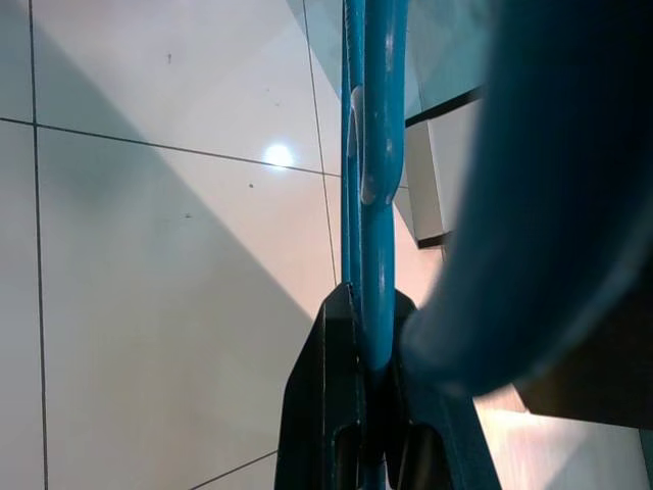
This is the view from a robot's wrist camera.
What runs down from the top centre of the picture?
It is a glossy blue tube or rod, running down between the black gripper jaws.
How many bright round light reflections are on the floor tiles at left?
There is one bright round reflection.
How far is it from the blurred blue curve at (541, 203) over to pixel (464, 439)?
3.8 centimetres
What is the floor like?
It is a pale, shiny tiled floor with dark grout lines.
